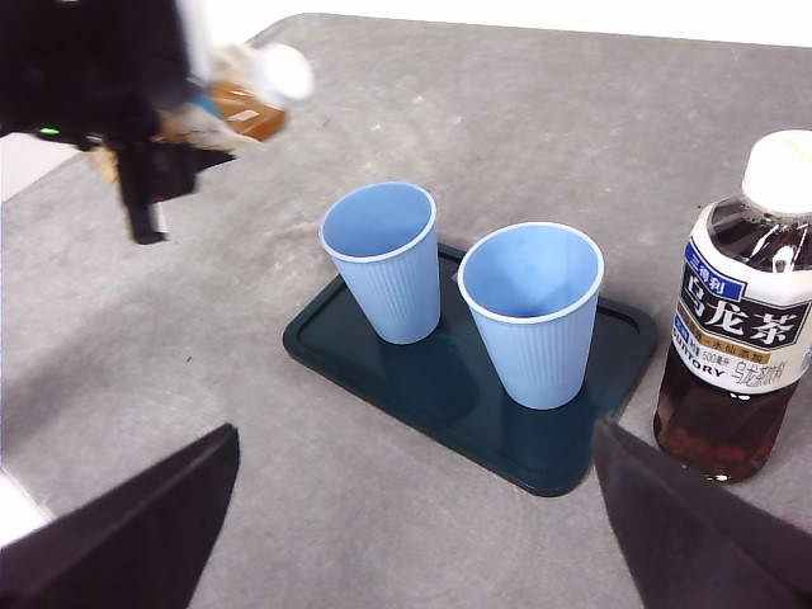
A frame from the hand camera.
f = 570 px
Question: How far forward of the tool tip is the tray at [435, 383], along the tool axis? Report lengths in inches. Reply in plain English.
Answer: The approach-axis offset between the TCP and the tray at [435, 383] is 10.5 in.

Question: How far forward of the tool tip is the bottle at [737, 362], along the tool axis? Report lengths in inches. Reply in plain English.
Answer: The approach-axis offset between the TCP and the bottle at [737, 362] is 4.9 in.

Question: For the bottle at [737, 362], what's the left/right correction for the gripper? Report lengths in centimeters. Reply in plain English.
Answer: Lining my fingers up with the bottle at [737, 362] takes a sideways move of 14.3 cm to the right.

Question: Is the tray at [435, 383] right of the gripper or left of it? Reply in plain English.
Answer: The tray at [435, 383] is positioned to the gripper's right.

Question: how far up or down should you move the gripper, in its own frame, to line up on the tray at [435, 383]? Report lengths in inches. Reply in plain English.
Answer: In the end effector's frame, the vertical correction needed to align with the tray at [435, 383] is 5.3 in down.

